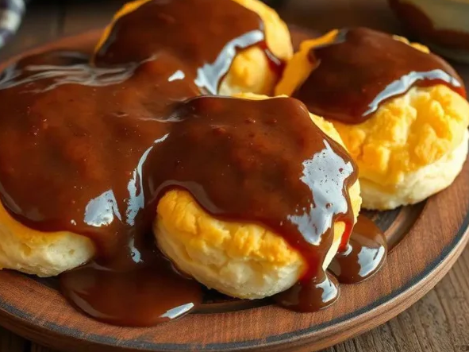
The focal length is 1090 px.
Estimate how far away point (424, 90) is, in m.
0.45
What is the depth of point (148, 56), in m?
0.46
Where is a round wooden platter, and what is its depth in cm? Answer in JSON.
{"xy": [218, 315], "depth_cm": 40.1}
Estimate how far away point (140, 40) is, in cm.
47.3
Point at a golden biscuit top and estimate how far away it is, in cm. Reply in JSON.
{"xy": [394, 123], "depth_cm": 43.6}
